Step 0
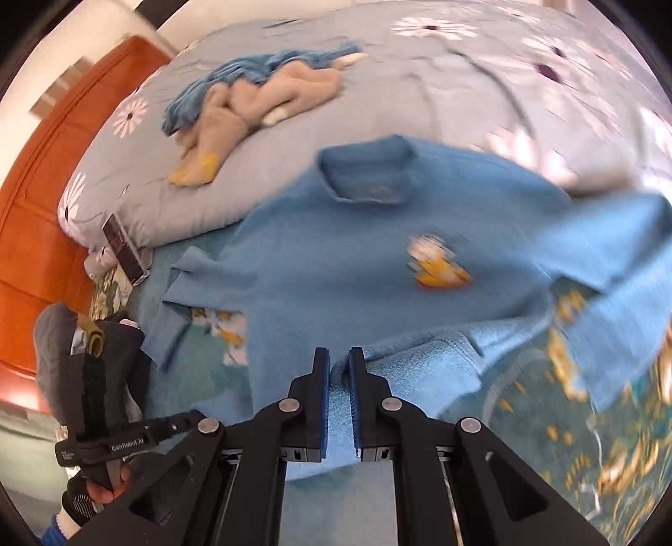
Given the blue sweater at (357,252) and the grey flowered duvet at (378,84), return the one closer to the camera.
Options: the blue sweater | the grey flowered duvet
the blue sweater
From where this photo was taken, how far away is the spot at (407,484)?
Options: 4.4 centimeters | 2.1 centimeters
4.4 centimeters
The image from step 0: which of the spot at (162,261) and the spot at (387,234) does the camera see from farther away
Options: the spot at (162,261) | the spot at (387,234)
the spot at (162,261)
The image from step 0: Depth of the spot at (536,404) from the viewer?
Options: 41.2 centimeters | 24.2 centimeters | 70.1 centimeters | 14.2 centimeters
14.2 centimeters
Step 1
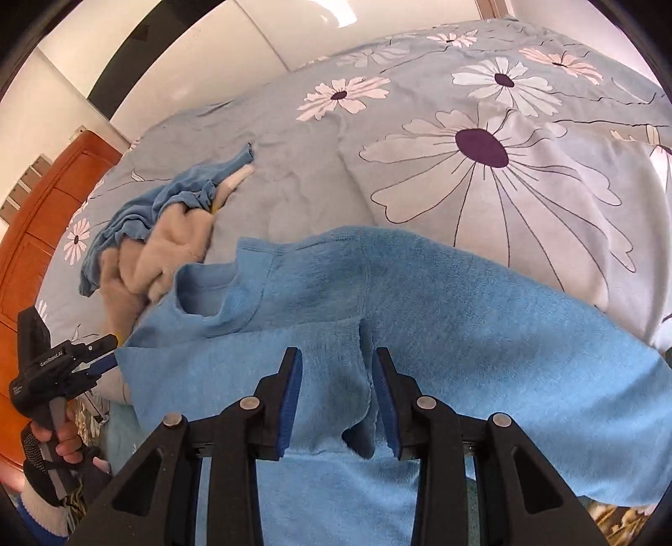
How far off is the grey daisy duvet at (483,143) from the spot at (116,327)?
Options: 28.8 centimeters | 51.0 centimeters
51.0 centimeters
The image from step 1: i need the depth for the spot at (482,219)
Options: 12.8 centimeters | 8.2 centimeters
12.8 centimeters
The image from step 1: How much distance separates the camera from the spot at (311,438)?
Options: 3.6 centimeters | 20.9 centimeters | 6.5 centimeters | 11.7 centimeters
11.7 centimeters
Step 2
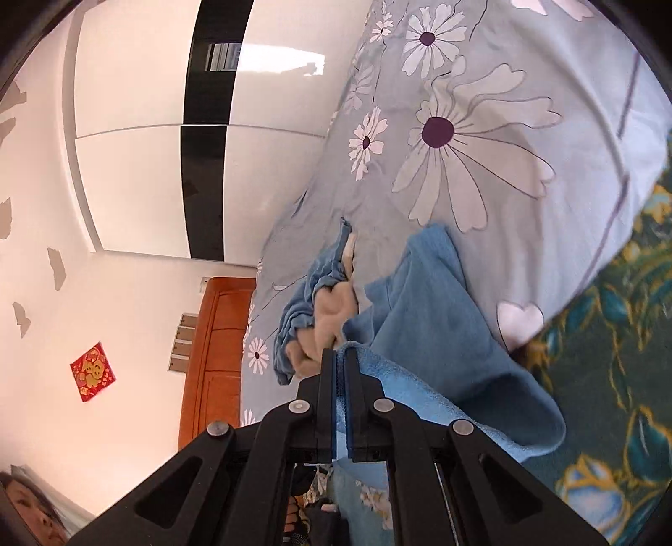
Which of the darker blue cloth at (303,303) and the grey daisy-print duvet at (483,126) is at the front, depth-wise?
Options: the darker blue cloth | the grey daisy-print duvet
the grey daisy-print duvet
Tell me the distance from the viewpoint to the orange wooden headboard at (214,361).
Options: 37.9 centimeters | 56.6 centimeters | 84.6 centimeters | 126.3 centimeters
126.3 centimeters
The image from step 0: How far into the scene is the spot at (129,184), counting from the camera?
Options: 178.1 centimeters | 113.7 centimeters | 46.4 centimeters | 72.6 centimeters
46.4 centimeters
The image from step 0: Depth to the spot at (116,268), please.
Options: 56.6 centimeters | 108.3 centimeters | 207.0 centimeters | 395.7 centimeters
56.6 centimeters
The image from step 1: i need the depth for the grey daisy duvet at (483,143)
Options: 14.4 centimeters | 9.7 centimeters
14.4 centimeters
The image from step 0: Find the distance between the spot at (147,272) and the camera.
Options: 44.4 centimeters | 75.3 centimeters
44.4 centimeters
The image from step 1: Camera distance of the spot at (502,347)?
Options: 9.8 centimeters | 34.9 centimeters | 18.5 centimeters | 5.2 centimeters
9.8 centimeters
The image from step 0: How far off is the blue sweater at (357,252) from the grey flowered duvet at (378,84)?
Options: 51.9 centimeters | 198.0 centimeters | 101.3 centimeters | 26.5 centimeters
26.5 centimeters
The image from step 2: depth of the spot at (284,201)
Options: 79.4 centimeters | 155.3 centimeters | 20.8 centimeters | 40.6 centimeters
155.3 centimeters
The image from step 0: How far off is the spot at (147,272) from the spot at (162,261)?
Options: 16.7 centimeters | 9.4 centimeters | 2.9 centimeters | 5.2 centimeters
5.2 centimeters
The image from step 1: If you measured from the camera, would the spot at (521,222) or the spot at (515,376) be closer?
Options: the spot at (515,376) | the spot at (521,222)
the spot at (515,376)
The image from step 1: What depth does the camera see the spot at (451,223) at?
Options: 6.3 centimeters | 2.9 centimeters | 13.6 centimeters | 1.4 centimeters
13.6 centimeters
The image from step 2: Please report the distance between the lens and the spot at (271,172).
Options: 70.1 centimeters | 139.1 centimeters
139.1 centimeters
